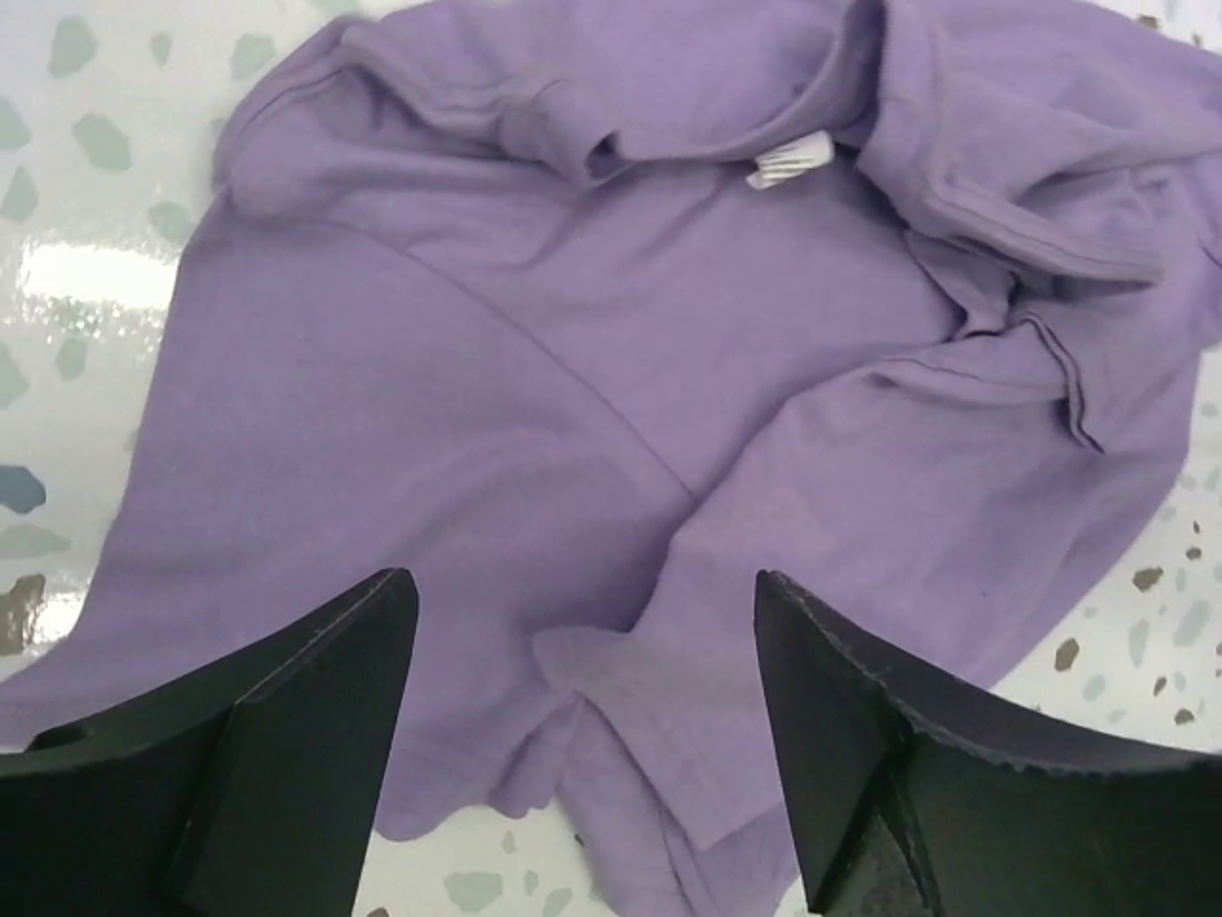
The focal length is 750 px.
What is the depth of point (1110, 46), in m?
0.310
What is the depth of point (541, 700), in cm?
25.2
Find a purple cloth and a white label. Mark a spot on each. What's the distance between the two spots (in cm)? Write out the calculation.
Purple cloth: at (503, 344), depth ≈ 24.0 cm
White label: at (812, 151), depth ≈ 23.9 cm
Offset in the image plane ≈ 11.8 cm
Depth offset = 24.0 - 23.9 = 0.1 cm
Total distance = sqrt(offset in the image plane^2 + depth offset^2) = sqrt(11.8^2 + 0.1^2) = 11.8 cm
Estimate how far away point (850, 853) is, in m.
0.089
